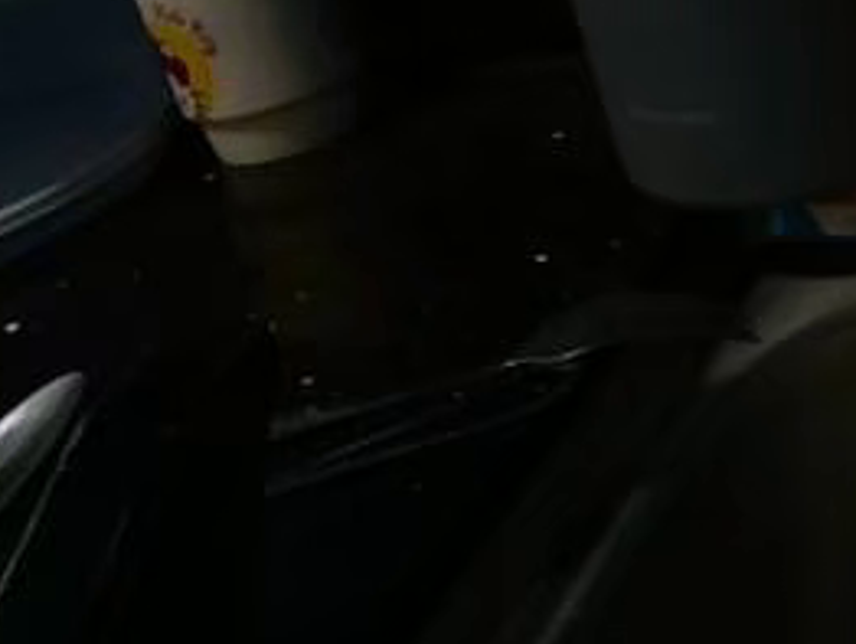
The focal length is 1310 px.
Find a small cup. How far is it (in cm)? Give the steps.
Position in the image: (246, 17)
Endpoints: (170, 78), (343, 20)
Apparent size = sqrt((343 - 170)^2 + (78 - 20)^2) = 182 px
Real size: about 7.2 cm
Distance from the camera = focal length * real size / apparent size = 1310 * 7.2 / 182 = 51.8 cm
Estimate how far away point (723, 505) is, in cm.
33.6
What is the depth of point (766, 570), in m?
0.345
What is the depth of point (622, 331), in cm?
33.6
